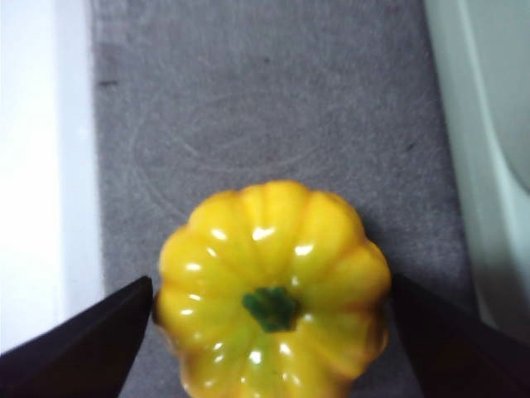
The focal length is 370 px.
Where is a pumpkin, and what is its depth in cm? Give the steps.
Location: (281, 240)
Endpoints: (160, 289), (388, 289)
Size in the image = 388 − 160 = 228 px
Real size ≈ 6.9 cm
Distance from the camera = focal length × real size ÷ size in the image = 370 × 6.9 ÷ 228 = 11.2 cm
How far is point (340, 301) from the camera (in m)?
0.11
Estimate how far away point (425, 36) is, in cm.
17.9
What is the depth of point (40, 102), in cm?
17.9
